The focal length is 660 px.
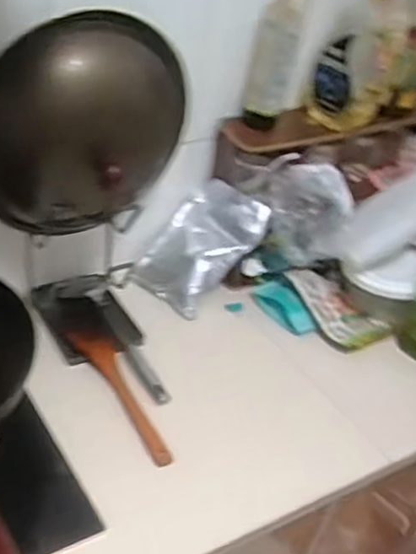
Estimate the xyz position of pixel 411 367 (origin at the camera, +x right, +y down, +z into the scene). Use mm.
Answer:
(336, 155, 1134)

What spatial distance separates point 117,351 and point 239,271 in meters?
0.31

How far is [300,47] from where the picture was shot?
3.582 feet

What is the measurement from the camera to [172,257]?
1.19 meters

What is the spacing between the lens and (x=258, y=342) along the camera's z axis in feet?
3.61

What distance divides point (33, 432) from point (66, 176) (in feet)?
1.24

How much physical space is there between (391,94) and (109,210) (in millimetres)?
559

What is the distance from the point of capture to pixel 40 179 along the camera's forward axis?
91.2cm

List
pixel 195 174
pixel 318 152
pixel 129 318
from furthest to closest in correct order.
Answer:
pixel 318 152
pixel 195 174
pixel 129 318

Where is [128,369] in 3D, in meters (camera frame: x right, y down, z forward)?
(-0.122, 0.142, 0.987)

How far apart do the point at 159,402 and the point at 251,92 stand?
53.3 cm

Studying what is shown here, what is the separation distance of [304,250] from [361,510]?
0.80m

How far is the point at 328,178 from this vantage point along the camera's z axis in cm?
115.8

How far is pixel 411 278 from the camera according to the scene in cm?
125.0

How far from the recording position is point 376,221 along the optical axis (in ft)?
4.03

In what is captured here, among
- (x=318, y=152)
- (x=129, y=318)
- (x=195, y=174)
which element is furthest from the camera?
(x=318, y=152)

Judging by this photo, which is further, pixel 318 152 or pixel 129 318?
pixel 318 152

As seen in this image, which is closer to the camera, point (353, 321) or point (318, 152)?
point (353, 321)

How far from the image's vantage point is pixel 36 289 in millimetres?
1070

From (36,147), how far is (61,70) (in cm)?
10.8

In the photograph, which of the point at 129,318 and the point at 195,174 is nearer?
the point at 129,318

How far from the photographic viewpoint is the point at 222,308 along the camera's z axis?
3.783ft

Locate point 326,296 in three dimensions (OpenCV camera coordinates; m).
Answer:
(0.208, 0.038, 1.208)
